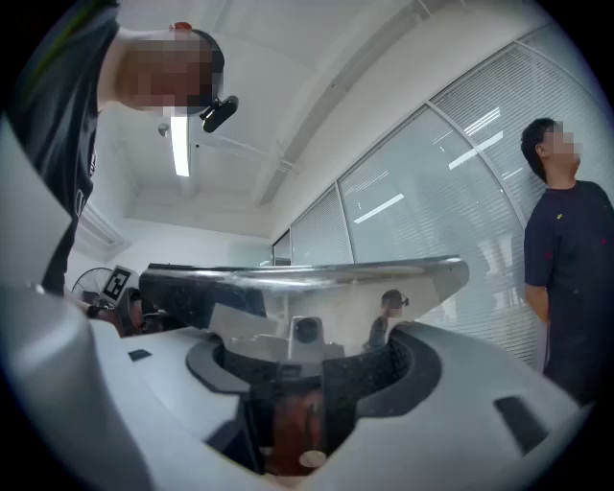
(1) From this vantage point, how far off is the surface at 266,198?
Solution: 3.454 meters.
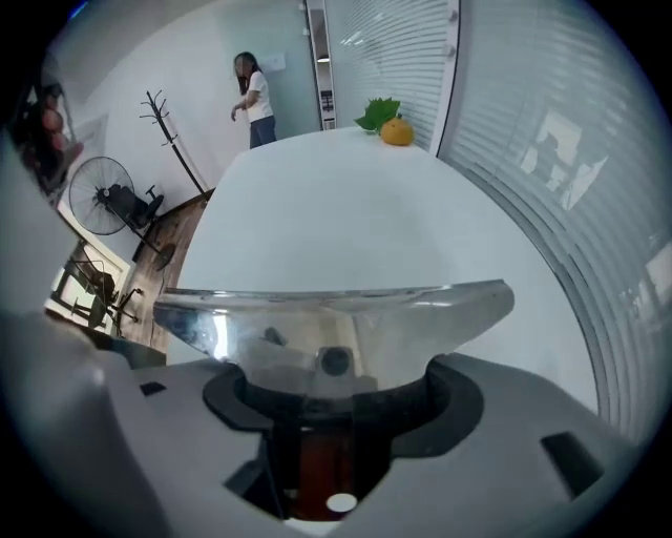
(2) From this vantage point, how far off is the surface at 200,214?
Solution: 2.073 meters.
